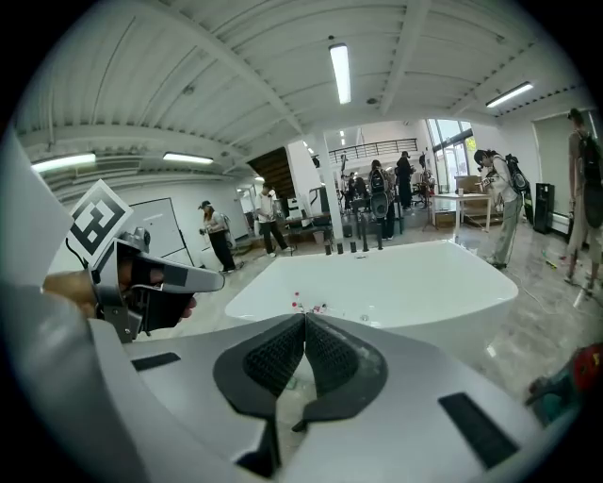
The real-world distance between the spot at pixel column 195, row 139 and the spot at pixel column 363, row 254 is approximately three hundred fifty-seven centimetres.
In this image, the depth of the spot at pixel column 305, row 269 is roughly one hundred twenty-one centimetres.
For the spot at pixel column 209, row 266 versus the spot at pixel column 363, row 254, closer to the camera is the spot at pixel column 363, row 254.
The camera sees the spot at pixel column 211, row 268 at a depth of three hundred thirty-nine centimetres.
The range from the camera to the spot at pixel column 206, row 279 is fifteen centimetres.
The Euclidean distance from the spot at pixel column 209, row 266 to the spot at pixel column 206, row 279 measures four hundred ten centimetres.
